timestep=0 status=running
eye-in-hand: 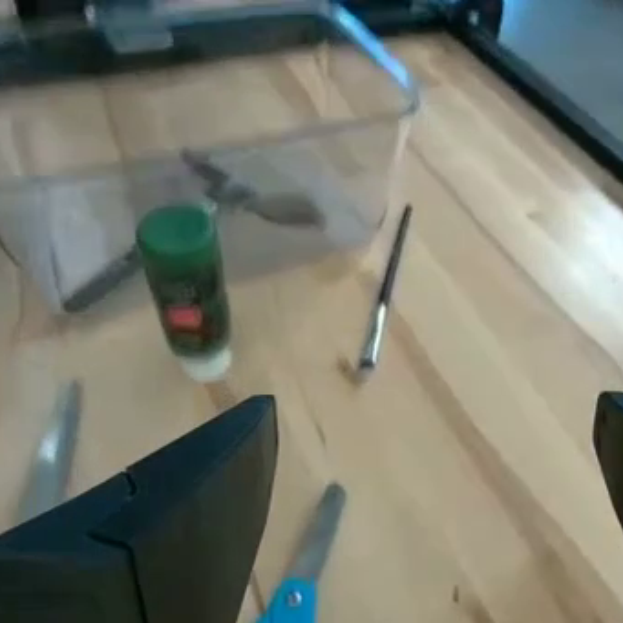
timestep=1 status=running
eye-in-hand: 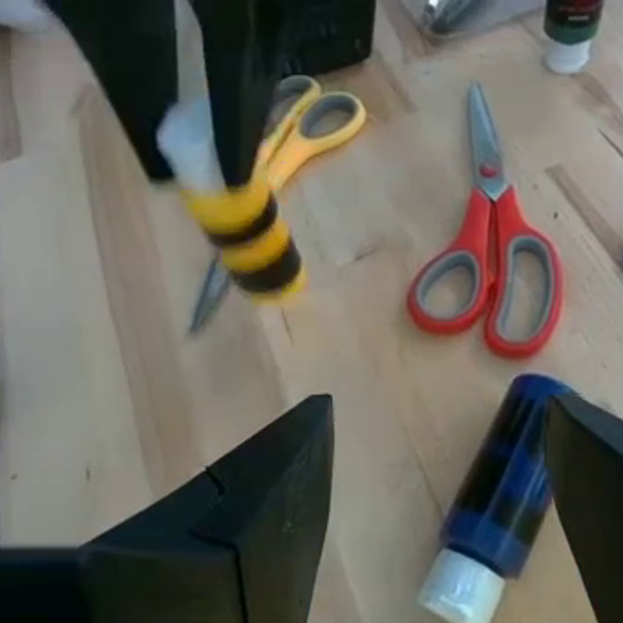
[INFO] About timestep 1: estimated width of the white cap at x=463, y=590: 2.5 centimetres.
